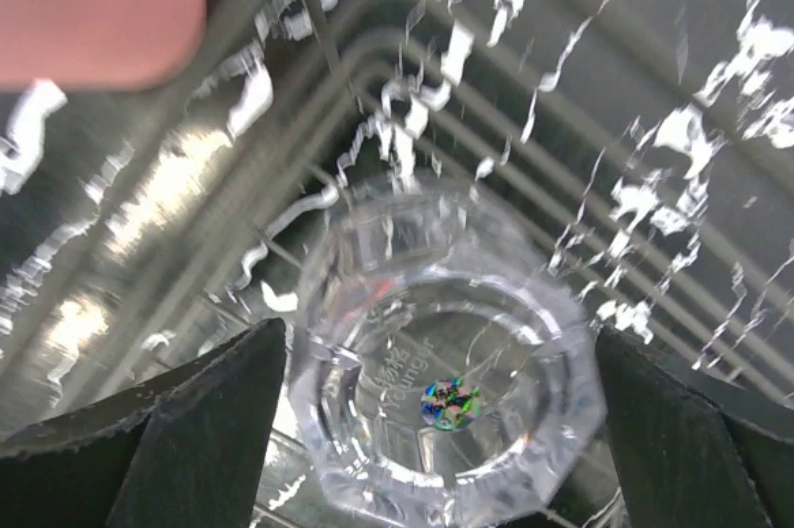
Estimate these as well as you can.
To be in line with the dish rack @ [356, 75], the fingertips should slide 3.0 centimeters to the left.
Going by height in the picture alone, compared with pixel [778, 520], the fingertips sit higher.
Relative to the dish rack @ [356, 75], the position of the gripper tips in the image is lower.
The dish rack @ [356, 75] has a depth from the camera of 20.1 centimeters.
